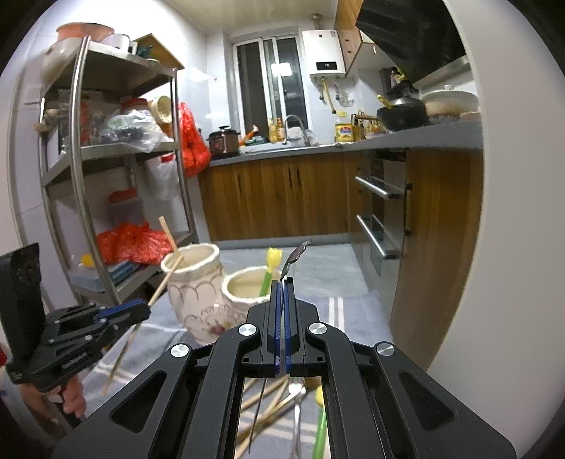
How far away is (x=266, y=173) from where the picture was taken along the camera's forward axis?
1614 millimetres

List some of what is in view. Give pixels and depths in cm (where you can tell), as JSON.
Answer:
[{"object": "metal shelf rack", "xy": [106, 152], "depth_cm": 45.2}, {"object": "green-handled utensil", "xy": [322, 418]}, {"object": "metal spoon", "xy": [295, 258]}, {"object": "yellow-topped utensil", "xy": [269, 268], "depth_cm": 28.1}, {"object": "smaller jar", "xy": [247, 290], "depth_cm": 28.9}]

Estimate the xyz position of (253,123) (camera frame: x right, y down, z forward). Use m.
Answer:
(-0.322, -1.175, 2.116)

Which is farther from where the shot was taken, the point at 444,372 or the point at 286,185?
the point at 286,185

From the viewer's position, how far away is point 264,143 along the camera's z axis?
2.095m

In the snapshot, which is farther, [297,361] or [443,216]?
[443,216]

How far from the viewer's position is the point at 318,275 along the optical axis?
1.370 m

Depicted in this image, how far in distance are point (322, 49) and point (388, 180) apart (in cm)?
175.3

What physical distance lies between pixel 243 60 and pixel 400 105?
6.504 feet

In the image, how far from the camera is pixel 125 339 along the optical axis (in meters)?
0.267

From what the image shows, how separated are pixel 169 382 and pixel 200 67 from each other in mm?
2350

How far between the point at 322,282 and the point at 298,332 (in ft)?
4.130

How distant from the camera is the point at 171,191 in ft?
3.755

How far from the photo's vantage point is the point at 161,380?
0.174 feet

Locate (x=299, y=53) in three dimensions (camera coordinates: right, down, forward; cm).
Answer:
(18.1, -195.6, 175.9)

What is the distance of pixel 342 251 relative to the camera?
1.625 metres

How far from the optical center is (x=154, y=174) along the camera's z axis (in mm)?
957

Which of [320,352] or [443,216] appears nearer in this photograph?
[320,352]
